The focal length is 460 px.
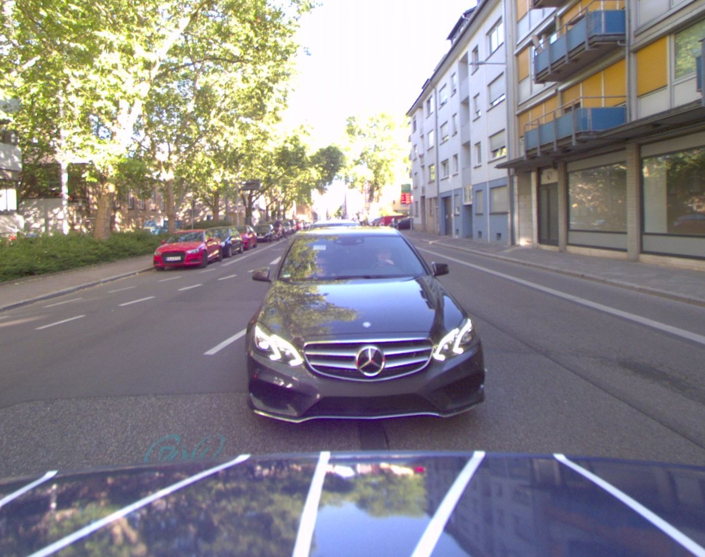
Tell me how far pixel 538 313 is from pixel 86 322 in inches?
316

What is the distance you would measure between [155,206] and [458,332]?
64867 mm

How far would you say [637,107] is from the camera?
42.1ft

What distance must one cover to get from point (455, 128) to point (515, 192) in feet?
39.0

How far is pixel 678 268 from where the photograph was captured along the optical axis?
475 inches

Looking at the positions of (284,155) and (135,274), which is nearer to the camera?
(135,274)

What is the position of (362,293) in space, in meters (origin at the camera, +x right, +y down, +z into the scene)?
(0.07, 0.12, 4.40)

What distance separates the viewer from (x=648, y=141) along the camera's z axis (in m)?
12.4

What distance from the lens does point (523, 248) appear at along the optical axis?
68.7 feet

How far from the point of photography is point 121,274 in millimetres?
15211

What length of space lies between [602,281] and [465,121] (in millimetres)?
20807

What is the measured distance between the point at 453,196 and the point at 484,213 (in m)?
6.55

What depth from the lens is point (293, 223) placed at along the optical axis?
58.8 metres

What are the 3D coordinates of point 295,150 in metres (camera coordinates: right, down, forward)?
(-5.19, -11.44, 39.39)

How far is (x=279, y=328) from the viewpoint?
3.49m

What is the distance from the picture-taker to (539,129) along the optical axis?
1889cm

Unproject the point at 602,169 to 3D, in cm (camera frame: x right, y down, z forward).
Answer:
(796, -354, 1483)

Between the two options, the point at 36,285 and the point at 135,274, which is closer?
the point at 36,285

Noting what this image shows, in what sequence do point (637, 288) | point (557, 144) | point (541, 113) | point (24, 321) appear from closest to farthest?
point (24, 321)
point (637, 288)
point (557, 144)
point (541, 113)

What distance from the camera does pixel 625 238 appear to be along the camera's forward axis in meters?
14.0

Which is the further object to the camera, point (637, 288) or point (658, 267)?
point (658, 267)

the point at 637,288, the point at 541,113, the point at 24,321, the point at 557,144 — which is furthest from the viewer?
the point at 541,113

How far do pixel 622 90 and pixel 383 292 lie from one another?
43.3ft
